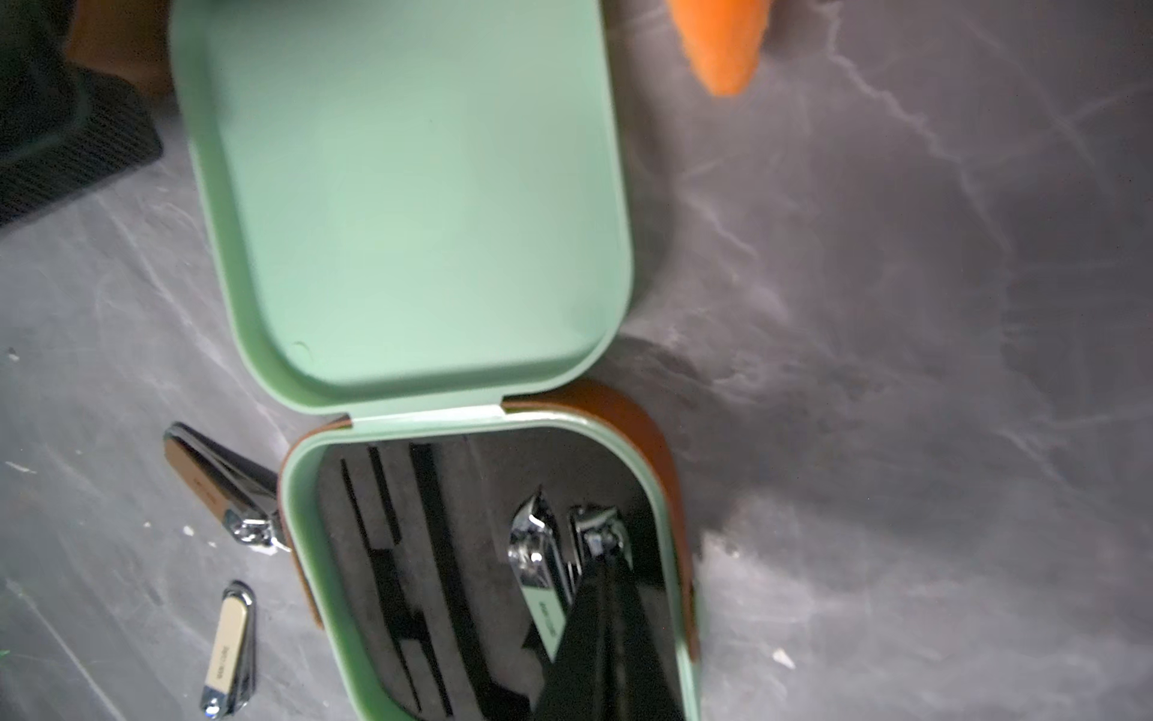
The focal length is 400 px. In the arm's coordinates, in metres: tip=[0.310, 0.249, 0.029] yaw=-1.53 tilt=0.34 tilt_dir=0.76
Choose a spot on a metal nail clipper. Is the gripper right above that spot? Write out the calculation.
Metal nail clipper: pixel (595, 530)
Going straight down, the gripper lands at: (592, 568)
Offset right in the picture ≈ -0.001 m
Offset up in the picture ≈ 0.009 m
Picture right, in the arm's axes = (cos(yaw), sin(yaw)) = (cos(-1.53), sin(-1.53)) = (0.041, -0.999)
Picture up, in the arm's axes = (-sin(yaw), cos(yaw)) = (0.999, 0.041)
Move = offset right · picture right + offset up · picture up = -0.001 · (0.041, -0.999) + 0.009 · (0.999, 0.041) = (0.009, 0.001) m
New position = tip + move = (0.310, 0.249) + (0.009, 0.001) = (0.319, 0.250) m
Length of the move = √(0.009² + 0.001²) = 0.009 m
Lined up (within 0.02 m)? 0.009 < 0.02, so yes
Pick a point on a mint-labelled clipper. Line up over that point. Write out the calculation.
Mint-labelled clipper: pixel (537, 561)
Going straight down, the gripper lands at: (592, 568)
Offset right in the picture ≈ -0.015 m
Offset up in the picture ≈ 0.000 m
Picture right, in the arm's axes = (cos(yaw), sin(yaw)) = (cos(-1.53), sin(-1.53)) = (0.041, -0.999)
Picture up, in the arm's axes = (-sin(yaw), cos(yaw)) = (0.999, 0.041)
Move = offset right · picture right + offset up · picture up = -0.015 · (0.041, -0.999) + 0.000 · (0.999, 0.041) = (-0.001, 0.015) m
New position = tip + move = (0.310, 0.249) + (-0.001, 0.015) = (0.309, 0.264) m
Length of the move = √((-0.001)² + 0.015²) = 0.015 m
Lined up before moving (within 0.02 m)? 0.015 < 0.02, so yes
